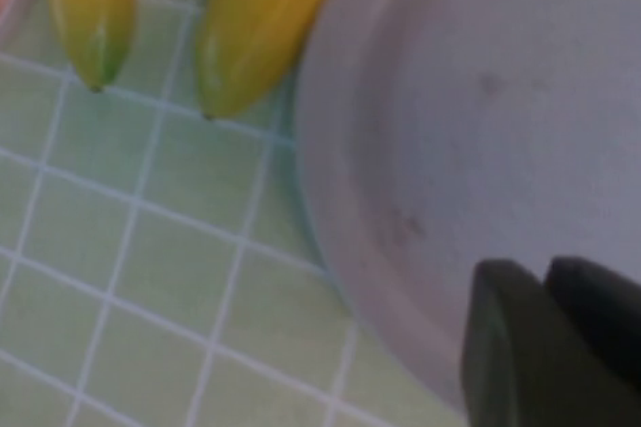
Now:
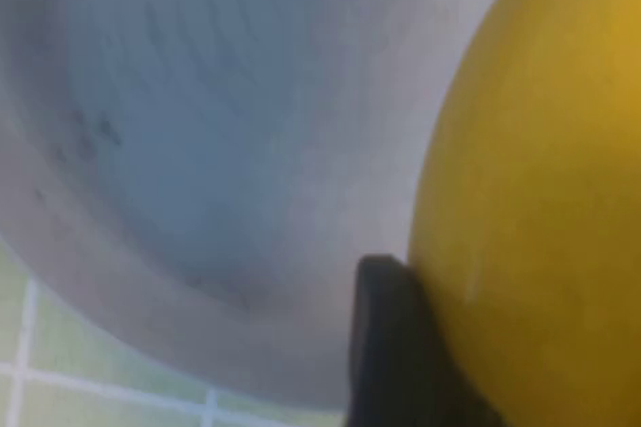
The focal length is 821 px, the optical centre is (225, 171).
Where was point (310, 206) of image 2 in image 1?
hidden
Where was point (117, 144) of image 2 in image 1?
[422, 236]
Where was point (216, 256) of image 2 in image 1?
hidden
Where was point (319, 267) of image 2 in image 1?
hidden
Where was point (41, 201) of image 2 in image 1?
[364, 266]
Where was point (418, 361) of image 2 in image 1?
on the gripper
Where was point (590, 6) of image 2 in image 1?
out of view
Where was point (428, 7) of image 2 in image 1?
out of view
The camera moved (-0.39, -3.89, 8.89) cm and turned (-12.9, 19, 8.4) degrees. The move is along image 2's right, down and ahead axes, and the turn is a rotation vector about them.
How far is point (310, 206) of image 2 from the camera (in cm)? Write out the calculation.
In image 1: hidden, so can't triangulate
Depth: about 19.6 cm
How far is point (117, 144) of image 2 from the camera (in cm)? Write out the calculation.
In image 1: (422, 236)
Lens distortion: small
With the camera's turn undone = (422, 236) rotated by (12.9, -19, -8.4) degrees = (140, 41)
Parallax in y = 41 - 144 = -103 px
Pixels from centre = 41 - 171 = -130 px
Depth = (focal length * move down - pixels from centre * move ahead) / parallax = (821 * (-3.89) - (-130) * 8.89) / (-103) = (-3193.69 - (-1155.7)) / (-103) = -2037.99 / (-103) = 19.8 cm
